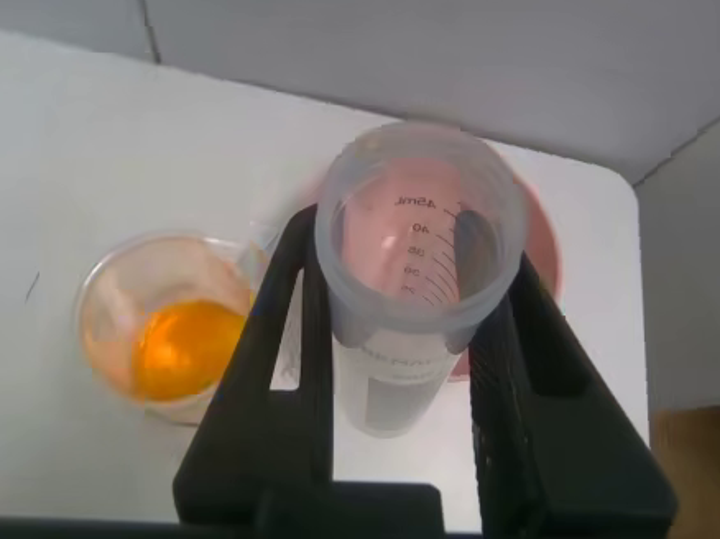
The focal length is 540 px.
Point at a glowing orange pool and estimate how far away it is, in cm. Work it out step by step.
Position in the image: (184, 350)
Opposite edges: (160, 400), (204, 299)
Size in the image = sqrt((204 - 160)^2 + (400 - 299)^2) = 110 px
Real size: about 6.5 cm
Distance from the camera = focal length * real size / size in the image = 540 * 6.5 / 110 = 31.9 cm
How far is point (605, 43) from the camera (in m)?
0.323
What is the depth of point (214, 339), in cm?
32.9
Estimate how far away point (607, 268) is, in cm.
38.9
